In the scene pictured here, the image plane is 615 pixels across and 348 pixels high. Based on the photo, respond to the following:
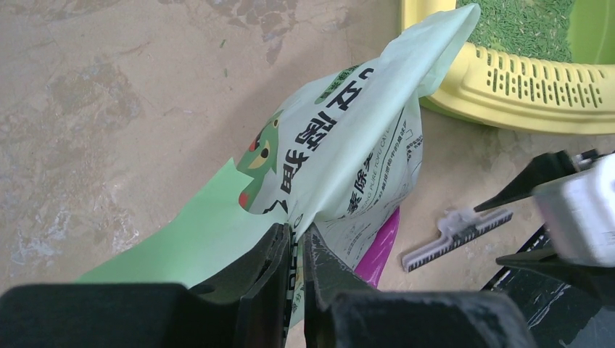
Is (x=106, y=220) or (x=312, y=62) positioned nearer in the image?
(x=106, y=220)

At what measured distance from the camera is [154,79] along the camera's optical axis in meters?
0.340

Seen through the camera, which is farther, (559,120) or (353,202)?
(559,120)

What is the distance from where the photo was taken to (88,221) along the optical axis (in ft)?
1.042

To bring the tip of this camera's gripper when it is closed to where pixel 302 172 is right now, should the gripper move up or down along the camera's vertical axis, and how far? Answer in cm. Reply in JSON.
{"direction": "up", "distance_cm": 2.8}

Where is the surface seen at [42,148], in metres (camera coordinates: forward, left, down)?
(0.318, 0.279, -0.030)

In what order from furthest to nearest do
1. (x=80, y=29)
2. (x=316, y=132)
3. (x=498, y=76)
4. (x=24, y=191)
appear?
1. (x=80, y=29)
2. (x=24, y=191)
3. (x=498, y=76)
4. (x=316, y=132)

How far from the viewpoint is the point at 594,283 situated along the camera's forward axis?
0.612 ft

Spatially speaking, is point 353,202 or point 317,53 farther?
point 317,53

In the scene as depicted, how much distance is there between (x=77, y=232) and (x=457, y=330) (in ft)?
1.260

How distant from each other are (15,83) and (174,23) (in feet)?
0.567

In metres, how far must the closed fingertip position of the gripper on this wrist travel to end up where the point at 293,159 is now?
0.049

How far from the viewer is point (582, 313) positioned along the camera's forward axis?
0.373 metres

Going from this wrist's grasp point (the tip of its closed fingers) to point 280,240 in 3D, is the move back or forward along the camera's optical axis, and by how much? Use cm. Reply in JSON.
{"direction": "back", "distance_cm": 3.2}

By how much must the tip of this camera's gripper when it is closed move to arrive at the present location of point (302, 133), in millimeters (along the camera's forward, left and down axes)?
(44, -2, -52)

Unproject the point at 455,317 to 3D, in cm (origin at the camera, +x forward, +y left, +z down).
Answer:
(3.1, -1.4, 1.4)

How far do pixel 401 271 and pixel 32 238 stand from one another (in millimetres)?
389

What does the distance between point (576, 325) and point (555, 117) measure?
26.1 cm

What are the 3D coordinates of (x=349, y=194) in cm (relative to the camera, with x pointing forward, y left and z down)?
(15.7, -1.9, 0.9)

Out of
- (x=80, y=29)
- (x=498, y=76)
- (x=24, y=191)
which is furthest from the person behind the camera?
(x=80, y=29)

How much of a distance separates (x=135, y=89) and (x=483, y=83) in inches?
13.94

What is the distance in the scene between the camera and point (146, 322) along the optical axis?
3.1 centimetres

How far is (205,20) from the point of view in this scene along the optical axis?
35.3cm

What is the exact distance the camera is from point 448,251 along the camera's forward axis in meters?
0.365

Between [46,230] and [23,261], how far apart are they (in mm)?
34

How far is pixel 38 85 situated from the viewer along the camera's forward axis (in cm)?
32.4

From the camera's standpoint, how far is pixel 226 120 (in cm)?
34.6
